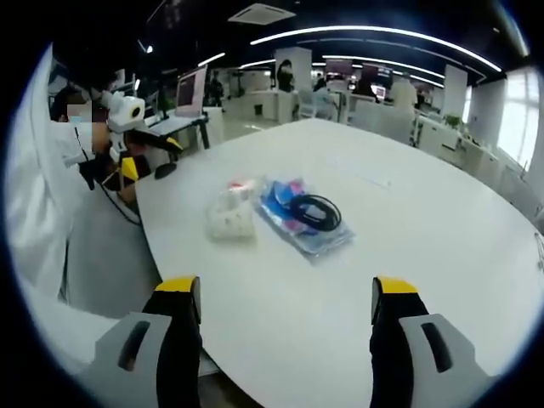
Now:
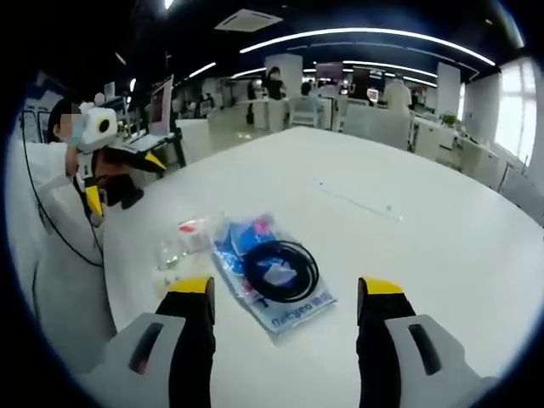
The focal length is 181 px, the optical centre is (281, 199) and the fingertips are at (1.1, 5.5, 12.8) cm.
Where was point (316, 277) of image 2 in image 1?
[339, 220]
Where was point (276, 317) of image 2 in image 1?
[311, 244]
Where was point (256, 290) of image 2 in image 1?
[296, 225]
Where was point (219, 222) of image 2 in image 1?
[262, 183]
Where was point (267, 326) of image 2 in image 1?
[305, 250]
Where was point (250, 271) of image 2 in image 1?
[293, 211]
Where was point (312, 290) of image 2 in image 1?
[337, 227]
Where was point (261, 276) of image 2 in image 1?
[301, 215]
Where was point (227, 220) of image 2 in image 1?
[268, 181]
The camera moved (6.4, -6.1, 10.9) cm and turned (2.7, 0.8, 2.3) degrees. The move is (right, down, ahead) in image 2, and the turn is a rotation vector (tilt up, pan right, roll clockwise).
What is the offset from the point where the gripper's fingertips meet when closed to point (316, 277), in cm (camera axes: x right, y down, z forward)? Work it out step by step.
Same point in image 1: (339, 220)
Lens distortion: too large to triangulate
Depth ≈ 23.7 cm
Right of the camera ≈ 5.1 cm
Down from the camera ≈ 11.2 cm
Offset = (right, down, depth) − fingertips = (5.1, 11.2, 23.7) − (1.1, 5.5, 12.8) = (4.0, 5.7, 10.9) cm
Between the fingers? no
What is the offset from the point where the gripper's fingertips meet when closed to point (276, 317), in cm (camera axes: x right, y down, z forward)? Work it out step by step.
Same point in image 1: (311, 244)
Lens distortion: too large to triangulate
Depth ≈ 19.9 cm
Right of the camera ≈ -0.6 cm
Down from the camera ≈ 15.5 cm
Offset = (right, down, depth) − fingertips = (-0.6, 15.5, 19.9) − (1.1, 5.5, 12.8) = (-1.7, 10.0, 7.1) cm
Between the fingers? no
